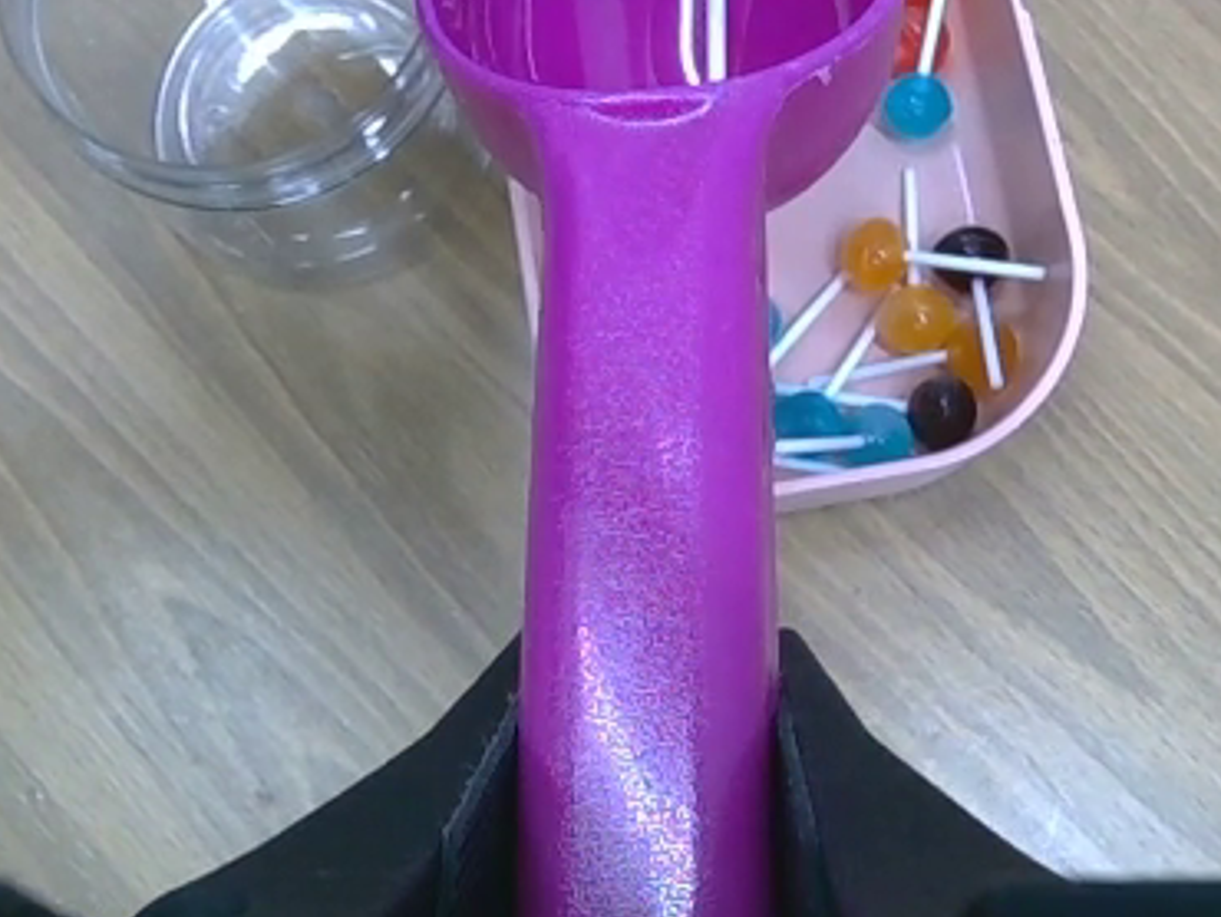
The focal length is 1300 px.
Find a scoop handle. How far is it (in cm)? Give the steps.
Position in the image: (648, 648)
Endpoints: (523, 686), (773, 686)
Size in pixels = 773 − 523 = 250 px
Physical size ≈ 2.2 cm
Distance = focal length × physical size / size in pixels = 1300 × 2.2 / 250 = 11.4 cm
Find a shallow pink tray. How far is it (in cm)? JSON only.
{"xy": [1001, 169], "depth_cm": 26.9}
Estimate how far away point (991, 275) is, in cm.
26.2
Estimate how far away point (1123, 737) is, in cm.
26.4
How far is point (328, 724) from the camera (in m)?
0.27
